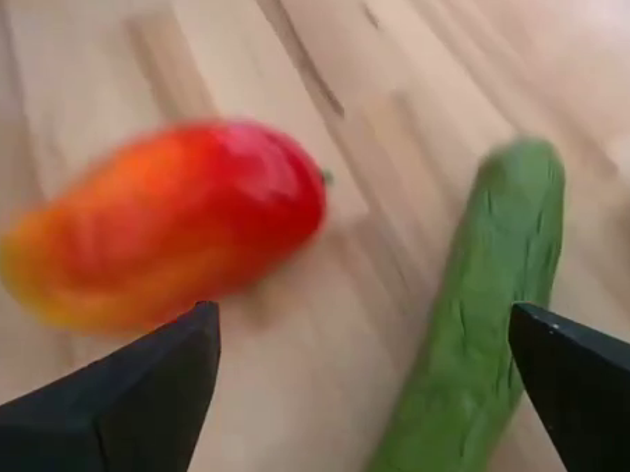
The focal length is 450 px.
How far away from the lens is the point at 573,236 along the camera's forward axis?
0.17m

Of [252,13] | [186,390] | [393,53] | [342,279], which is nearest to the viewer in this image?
[186,390]

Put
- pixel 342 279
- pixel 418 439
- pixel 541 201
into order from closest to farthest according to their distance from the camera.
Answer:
pixel 418 439 → pixel 541 201 → pixel 342 279

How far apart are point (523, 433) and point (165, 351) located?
125 mm

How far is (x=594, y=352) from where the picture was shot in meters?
0.08

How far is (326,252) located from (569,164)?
10.6 cm

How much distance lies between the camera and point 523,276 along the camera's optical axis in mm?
140

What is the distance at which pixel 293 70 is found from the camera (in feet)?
0.74

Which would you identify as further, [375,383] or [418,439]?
[375,383]

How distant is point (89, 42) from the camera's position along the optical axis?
0.26 metres

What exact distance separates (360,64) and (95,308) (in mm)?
160

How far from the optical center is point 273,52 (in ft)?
0.77

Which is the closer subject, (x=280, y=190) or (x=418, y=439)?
(x=418, y=439)

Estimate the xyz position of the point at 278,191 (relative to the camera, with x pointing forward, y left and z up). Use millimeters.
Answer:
(152, 12, 15)

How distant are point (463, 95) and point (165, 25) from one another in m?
0.17

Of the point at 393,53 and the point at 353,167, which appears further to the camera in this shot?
the point at 393,53

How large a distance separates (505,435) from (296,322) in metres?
0.08

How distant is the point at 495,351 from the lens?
0.13 metres

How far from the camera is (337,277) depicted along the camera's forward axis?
0.18 metres

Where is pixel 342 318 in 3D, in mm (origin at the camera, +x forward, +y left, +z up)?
(171, -10, -31)

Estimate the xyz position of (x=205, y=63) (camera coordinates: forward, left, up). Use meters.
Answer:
(0.238, 0.057, 0.090)

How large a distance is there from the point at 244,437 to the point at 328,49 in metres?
0.18

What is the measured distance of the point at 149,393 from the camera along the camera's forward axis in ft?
0.23
